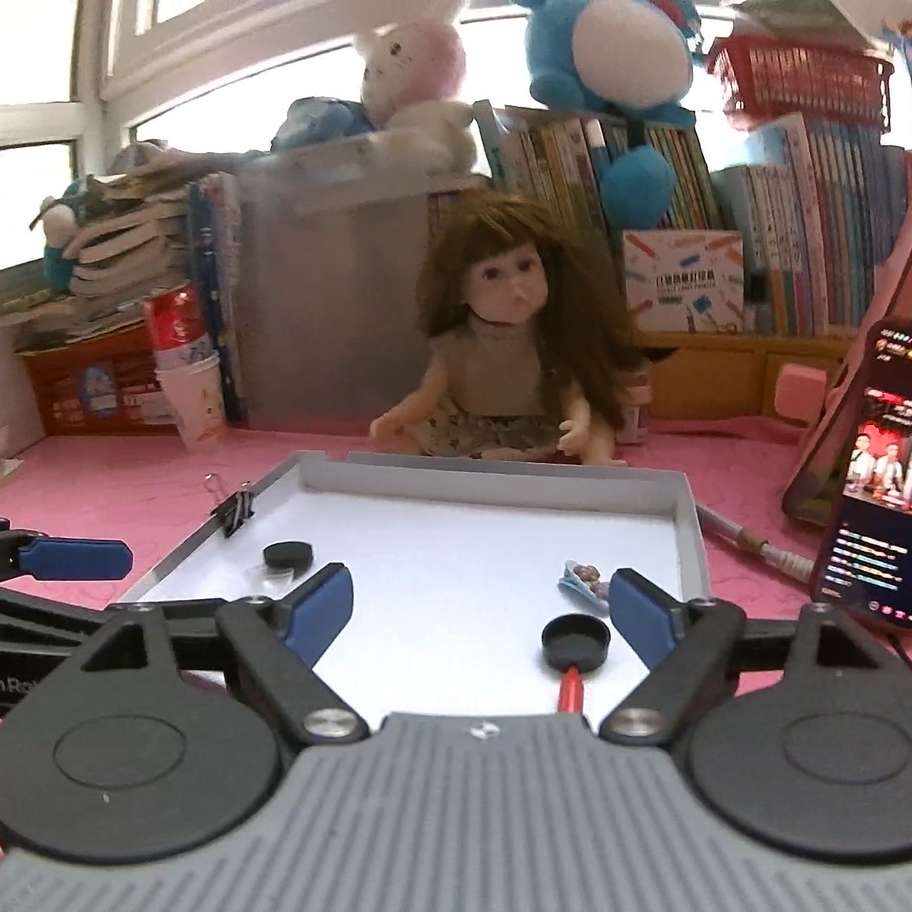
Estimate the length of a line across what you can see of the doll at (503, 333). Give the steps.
True size ≈ 19.5 cm
Endpoints: (420, 318), (641, 358)
Size in the image = √((641 - 420)² + (358 - 318)²) = 225 px
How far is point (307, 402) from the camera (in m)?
0.549
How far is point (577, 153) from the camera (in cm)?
47.2
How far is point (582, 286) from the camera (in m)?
0.404
